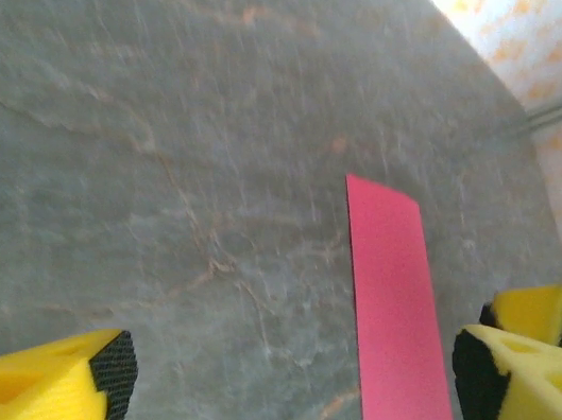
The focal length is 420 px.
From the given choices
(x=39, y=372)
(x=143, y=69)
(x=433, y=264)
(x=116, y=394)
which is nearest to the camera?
(x=39, y=372)

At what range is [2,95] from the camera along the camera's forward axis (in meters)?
0.17

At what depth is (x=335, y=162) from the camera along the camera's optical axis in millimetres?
307

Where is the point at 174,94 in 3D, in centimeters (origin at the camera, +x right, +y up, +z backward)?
(-5.7, 6.2, -22.4)

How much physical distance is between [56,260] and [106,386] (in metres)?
0.09

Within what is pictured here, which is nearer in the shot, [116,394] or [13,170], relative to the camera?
[116,394]

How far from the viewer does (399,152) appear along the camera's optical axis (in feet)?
1.25

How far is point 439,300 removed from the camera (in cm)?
35.2

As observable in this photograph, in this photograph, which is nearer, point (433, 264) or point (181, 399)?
point (181, 399)

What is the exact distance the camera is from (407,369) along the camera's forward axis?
295 millimetres

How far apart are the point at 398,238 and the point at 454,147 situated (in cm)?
19.9

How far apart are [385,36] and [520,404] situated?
432 millimetres

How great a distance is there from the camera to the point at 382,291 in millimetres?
301

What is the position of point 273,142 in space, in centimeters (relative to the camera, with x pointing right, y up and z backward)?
(-0.5, 4.3, -26.7)

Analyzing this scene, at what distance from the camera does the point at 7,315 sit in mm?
147

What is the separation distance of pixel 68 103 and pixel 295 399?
18.2cm

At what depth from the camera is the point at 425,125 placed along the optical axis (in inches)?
17.33

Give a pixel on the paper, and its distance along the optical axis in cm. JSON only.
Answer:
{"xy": [396, 310], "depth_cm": 30.7}
